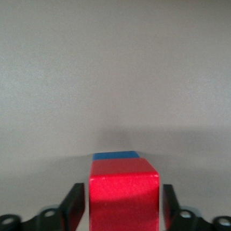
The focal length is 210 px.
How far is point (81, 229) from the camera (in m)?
0.239
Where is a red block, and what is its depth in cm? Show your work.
Location: (123, 205)
Edge pixels: (89, 198), (159, 198)
Span in pixels = 159 - 89 = 70 px
Physical span ≈ 5.0 cm
Distance = focal length × physical span / span in pixels = 210 × 5.0 / 70 = 15.0 cm
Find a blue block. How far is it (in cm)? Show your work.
Location: (115, 155)
Edge pixels: (92, 156), (138, 154)
Span in pixels = √((138 - 92)² + (156 - 154)²) = 46 px
Physical span ≈ 4.9 cm
Distance = focal length × physical span / span in pixels = 210 × 4.9 / 46 = 22.4 cm
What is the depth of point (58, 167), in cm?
23.3
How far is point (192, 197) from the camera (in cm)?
26.0
